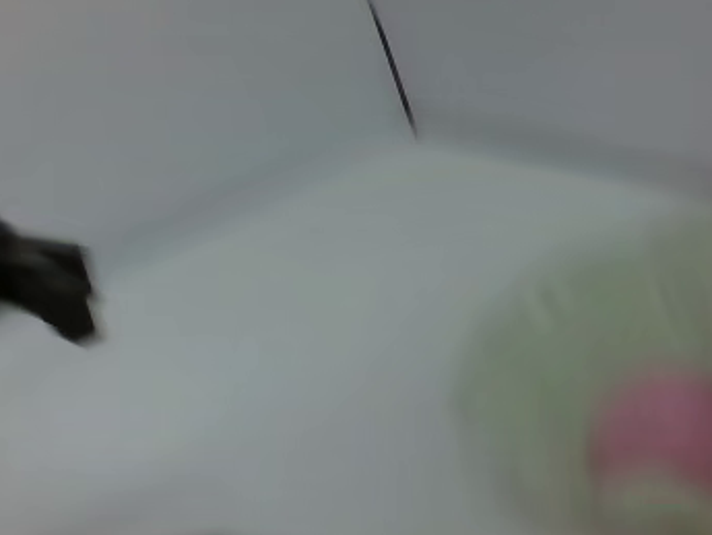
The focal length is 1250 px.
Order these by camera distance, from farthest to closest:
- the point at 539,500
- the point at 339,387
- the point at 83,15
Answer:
the point at 83,15
the point at 339,387
the point at 539,500

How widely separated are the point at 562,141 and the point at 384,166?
13.6cm

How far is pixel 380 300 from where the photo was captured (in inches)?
28.11

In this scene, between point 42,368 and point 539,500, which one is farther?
point 42,368

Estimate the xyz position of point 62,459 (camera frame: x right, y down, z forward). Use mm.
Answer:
(-153, 100, 659)

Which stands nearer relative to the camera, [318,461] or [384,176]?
[318,461]

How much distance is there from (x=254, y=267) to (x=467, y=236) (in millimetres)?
149

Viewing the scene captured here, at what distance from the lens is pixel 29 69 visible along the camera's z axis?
0.888 meters

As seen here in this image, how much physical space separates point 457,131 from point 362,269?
0.214 metres

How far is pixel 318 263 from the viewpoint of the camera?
78.8cm

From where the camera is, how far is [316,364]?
2.191 feet

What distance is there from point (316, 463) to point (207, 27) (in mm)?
460

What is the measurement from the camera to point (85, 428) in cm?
68.4

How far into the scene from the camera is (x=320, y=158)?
3.202 ft

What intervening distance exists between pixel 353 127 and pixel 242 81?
0.347 ft

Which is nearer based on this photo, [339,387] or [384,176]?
[339,387]

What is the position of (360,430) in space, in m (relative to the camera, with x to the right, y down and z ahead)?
(0.002, 0.078, 0.594)

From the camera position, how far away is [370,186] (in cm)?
88.7

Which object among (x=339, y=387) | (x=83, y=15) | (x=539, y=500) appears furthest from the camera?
(x=83, y=15)

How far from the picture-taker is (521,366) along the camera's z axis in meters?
0.551

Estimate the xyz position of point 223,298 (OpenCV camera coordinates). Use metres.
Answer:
(-0.083, 0.020, 0.788)

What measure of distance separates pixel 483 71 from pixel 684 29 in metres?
0.226

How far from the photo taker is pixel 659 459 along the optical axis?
429 millimetres
